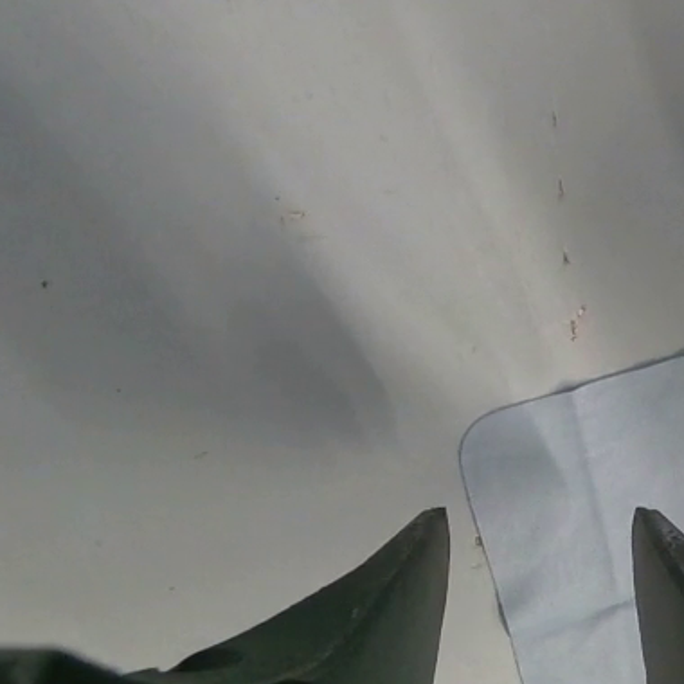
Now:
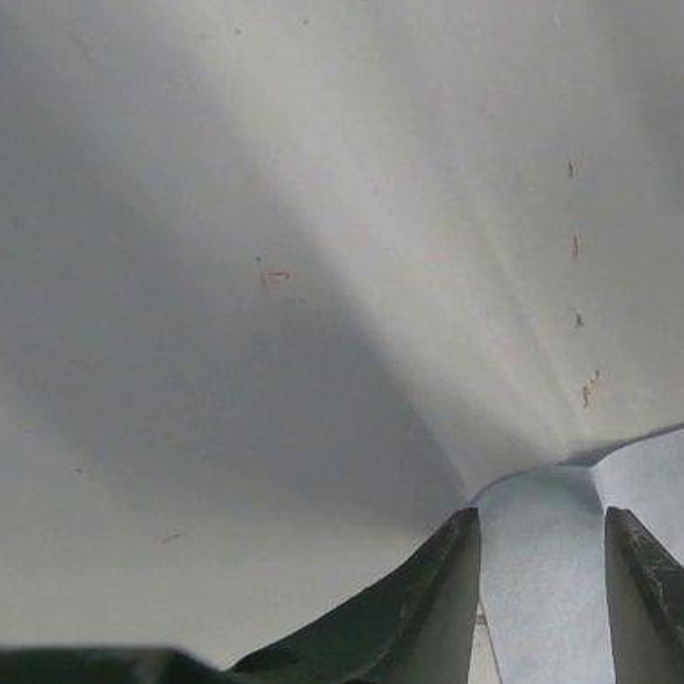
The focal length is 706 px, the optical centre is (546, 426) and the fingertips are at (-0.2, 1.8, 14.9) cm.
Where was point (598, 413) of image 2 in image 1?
[585, 345]
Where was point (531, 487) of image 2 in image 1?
[522, 418]
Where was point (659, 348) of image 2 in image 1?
[640, 285]
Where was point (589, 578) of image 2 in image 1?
[577, 504]
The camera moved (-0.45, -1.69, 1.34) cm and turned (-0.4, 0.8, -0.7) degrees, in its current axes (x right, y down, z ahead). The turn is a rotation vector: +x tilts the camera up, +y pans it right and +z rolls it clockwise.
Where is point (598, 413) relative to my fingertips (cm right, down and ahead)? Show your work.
Same point in image 1: (585, 345)
Lens distortion: small
Without the rotation = (585, 345) rotated by (0.4, -0.8, 0.7) degrees = (576, 340)
Shift in y = 340 - 413 = -73 px
Pixels from centre = 340 - 426 = -86 px
Depth = (focal length * move down - pixels from centre * move ahead) / shift = (706 * (-1.69) - (-86) * 1.34) / (-73) = (-1193.14 - (-115.24)) / (-73) = -1077.9 / (-73) = 14.8 cm
Right of the camera = (x - centre x) * depth / focal length = (598 - 546) * 14.8 / 706 = 1.1 cm
Down from the camera = (y - centre y) * depth / focal length = (413 - 426) * 14.8 / 706 = -0.3 cm
From the fingertips = (right, down, depth) - fingertips = (1.1, -0.3, 14.8) - (-0.2, 1.8, 14.9) = (1.3, -2.1, -0.1) cm
If I closed now, would that point be between the fingertips? maybe
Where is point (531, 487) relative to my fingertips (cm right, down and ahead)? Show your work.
Same point in image 1: (522, 418)
Lens distortion: small
Without the rotation = (522, 418) rotated by (0.4, -0.8, 0.7) degrees = (512, 413)
Shift in y = 413 - 487 = -74 px
Pixels from centre = 413 - 426 = -13 px
Depth = (focal length * move down - pixels from centre * move ahead) / shift = (706 * (-1.69) - (-13) * 1.34) / (-74) = (-1193.14 - (-17.42)) / (-74) = -1175.72 / (-74) = 15.9 cm
Right of the camera = (x - centre x) * depth / focal length = (531 - 546) * 15.9 / 706 = -0.3 cm
Down from the camera = (y - centre y) * depth / focal length = (487 - 426) * 15.9 / 706 = 1.4 cm
From the fingertips = (right, down, depth) - fingertips = (-0.3, 1.4, 15.9) - (-0.2, 1.8, 14.9) = (-0.1, -0.4, 1.0) cm
If I closed now, would that point be between the fingertips? maybe
